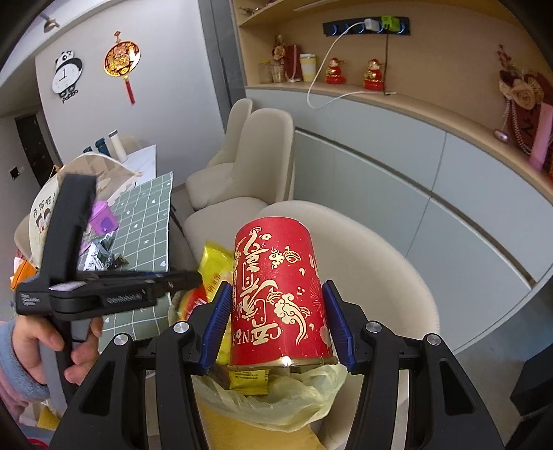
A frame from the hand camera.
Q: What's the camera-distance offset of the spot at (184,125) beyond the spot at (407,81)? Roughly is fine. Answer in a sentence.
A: The spot at (184,125) is farther by 128 cm.
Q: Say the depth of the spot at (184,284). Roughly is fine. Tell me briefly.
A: Estimated at 18 cm.
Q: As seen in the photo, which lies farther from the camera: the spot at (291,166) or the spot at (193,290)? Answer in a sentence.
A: It would be the spot at (291,166).
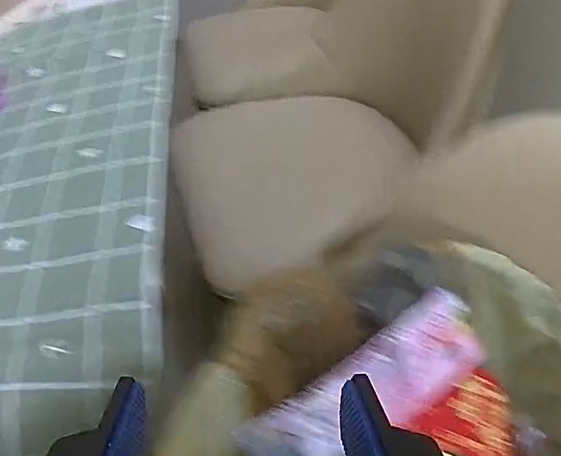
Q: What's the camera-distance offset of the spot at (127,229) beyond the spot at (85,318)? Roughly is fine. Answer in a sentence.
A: The spot at (127,229) is farther by 5 cm.
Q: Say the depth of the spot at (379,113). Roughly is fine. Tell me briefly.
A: Estimated at 101 cm.
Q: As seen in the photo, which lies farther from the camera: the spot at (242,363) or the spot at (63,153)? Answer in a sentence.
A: It would be the spot at (63,153).
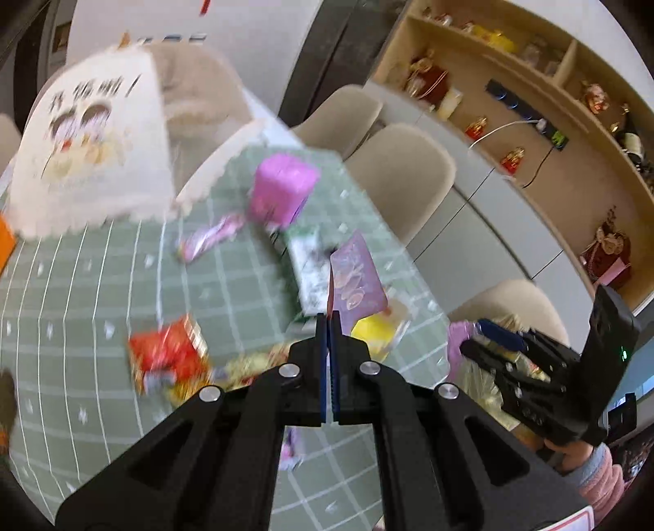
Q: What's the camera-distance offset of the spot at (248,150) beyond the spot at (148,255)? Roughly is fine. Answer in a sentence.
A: The spot at (248,150) is farther by 23 cm.
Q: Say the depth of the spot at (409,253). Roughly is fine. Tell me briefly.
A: Estimated at 119 cm.
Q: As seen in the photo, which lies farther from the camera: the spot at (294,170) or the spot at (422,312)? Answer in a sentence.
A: It would be the spot at (422,312).
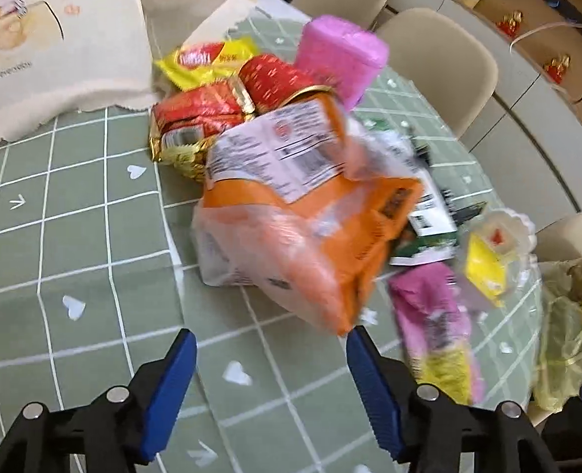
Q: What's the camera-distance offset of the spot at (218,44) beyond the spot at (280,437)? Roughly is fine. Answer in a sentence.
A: The spot at (218,44) is farther by 12 cm.
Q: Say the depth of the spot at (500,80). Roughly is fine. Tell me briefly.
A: Estimated at 72 cm.
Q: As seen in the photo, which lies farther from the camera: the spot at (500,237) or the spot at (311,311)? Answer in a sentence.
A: It would be the spot at (500,237).
